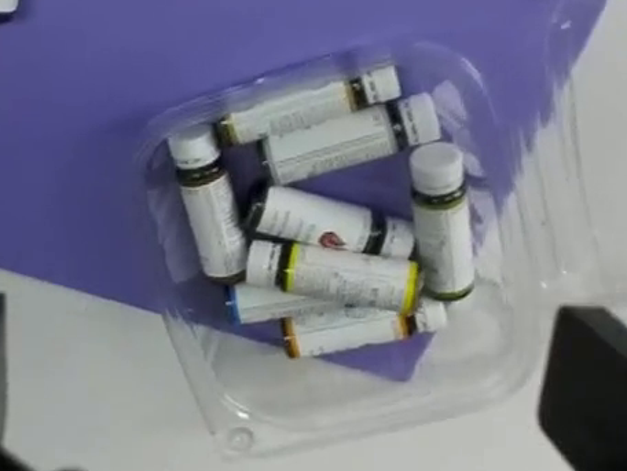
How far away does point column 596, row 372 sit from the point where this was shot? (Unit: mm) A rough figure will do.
158
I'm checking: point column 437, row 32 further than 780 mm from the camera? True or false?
false
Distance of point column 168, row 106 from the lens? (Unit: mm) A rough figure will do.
471
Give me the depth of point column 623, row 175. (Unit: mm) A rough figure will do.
513
